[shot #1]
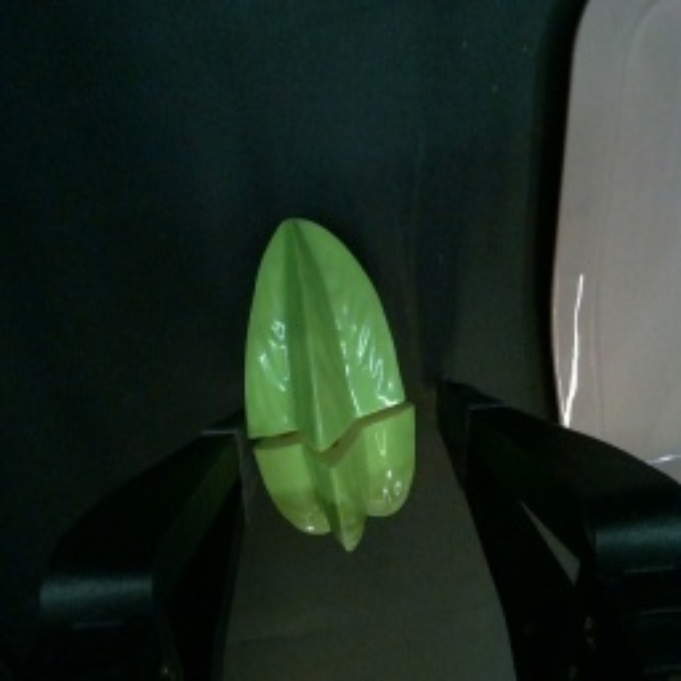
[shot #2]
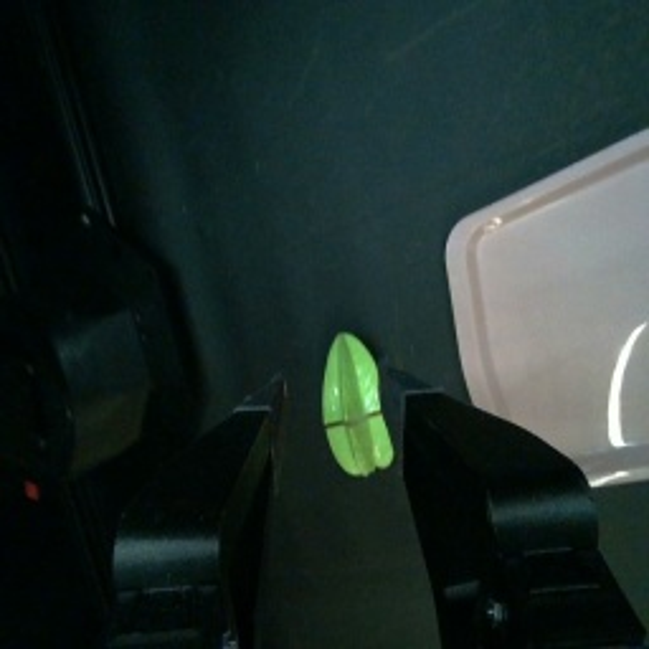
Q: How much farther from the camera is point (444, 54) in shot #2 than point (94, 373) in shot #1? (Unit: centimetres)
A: 8.7
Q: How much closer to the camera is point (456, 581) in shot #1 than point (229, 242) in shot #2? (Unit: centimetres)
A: 16.4
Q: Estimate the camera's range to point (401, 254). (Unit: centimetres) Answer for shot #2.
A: 29.3
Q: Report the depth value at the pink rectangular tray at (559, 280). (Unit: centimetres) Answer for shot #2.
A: 25.2
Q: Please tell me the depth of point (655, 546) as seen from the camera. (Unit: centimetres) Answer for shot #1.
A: 7.2
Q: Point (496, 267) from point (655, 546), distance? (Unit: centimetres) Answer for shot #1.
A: 8.5
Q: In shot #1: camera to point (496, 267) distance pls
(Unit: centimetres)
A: 14.3
